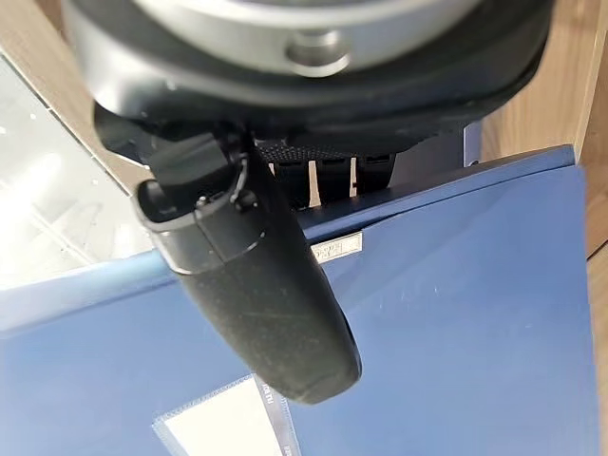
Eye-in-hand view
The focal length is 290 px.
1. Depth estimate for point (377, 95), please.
Approximately 0.051 m
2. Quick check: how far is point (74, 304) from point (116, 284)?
Approximately 0.017 m
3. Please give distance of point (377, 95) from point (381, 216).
Approximately 0.066 m
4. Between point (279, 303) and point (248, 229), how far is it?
Approximately 0.021 m
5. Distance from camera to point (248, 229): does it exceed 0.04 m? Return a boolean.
True
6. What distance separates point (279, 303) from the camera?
Approximately 0.071 m
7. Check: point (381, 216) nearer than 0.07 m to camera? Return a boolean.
False
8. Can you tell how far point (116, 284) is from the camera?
Approximately 0.107 m
